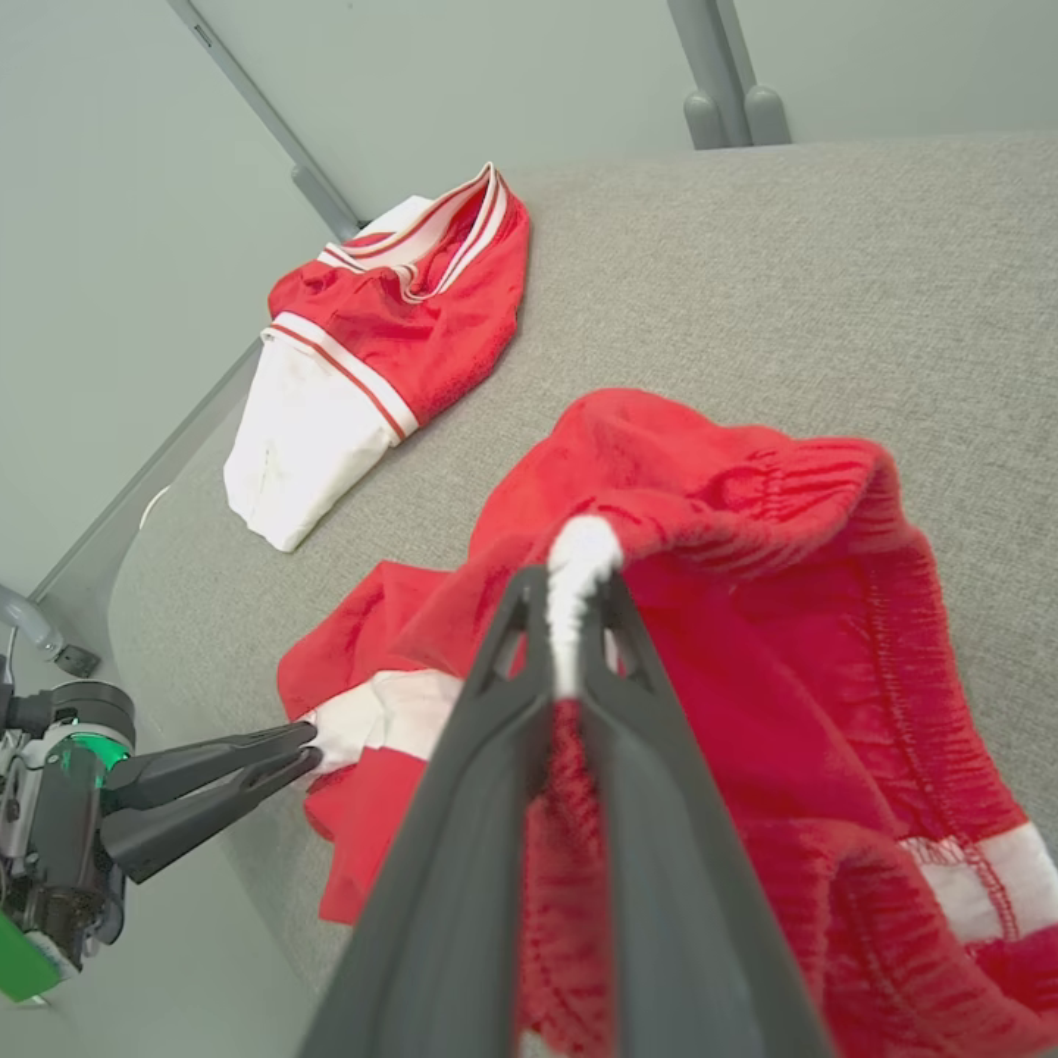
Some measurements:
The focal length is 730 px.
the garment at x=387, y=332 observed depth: 37.5 centimetres.
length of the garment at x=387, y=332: 22.7 centimetres.
